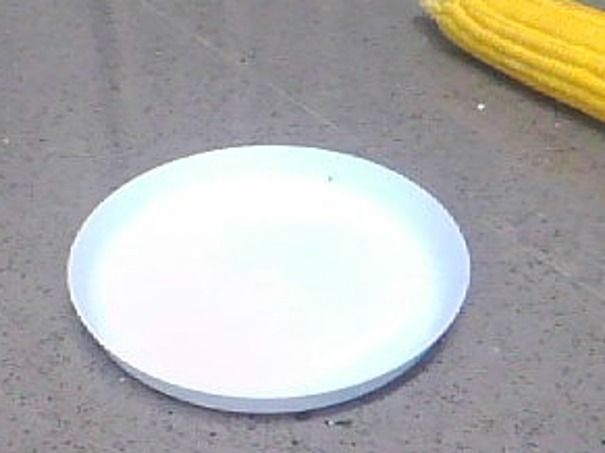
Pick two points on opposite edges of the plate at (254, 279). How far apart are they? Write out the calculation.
Real span ≈ 17.9 cm
Opposite edges: (69, 279), (468, 279)
Span in pixels = 468 - 69 = 399 px
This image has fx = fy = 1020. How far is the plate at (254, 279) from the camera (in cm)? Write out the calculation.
Distance = focal length × real span / span in pixels = 1020 × 17.9 / 399 = 45.8 cm
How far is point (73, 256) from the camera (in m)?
0.48
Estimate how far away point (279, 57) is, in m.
0.64
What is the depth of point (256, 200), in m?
0.53
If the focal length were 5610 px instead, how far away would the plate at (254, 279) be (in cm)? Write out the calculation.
Distance = focal length × real span / span in pixels = 5610 × 17.9 / 399 = 251.7 cm
